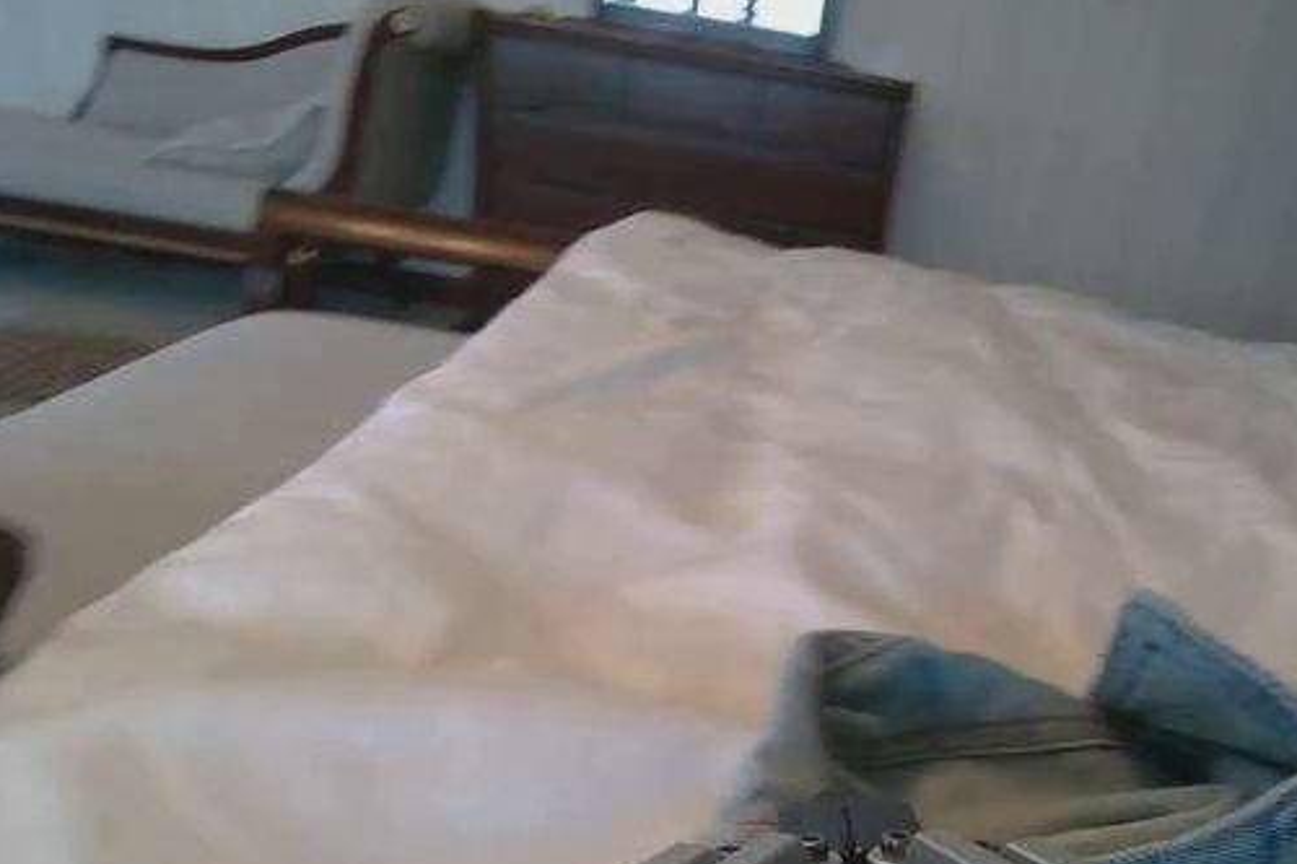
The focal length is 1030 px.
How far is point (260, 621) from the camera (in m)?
0.369
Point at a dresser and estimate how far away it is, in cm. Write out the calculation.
Location: (608, 123)
Edge pixels: (479, 114), (893, 183)
Apparent span = √((893 - 479)² + (183 - 114)²) = 420 px
True span ≈ 113.3 cm
Distance = focal length · true span / apparent span = 1030 · 113.3 / 420 = 277.9 cm
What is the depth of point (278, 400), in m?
1.090
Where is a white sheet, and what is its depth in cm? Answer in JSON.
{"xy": [463, 668], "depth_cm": 37.0}
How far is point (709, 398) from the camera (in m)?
0.740
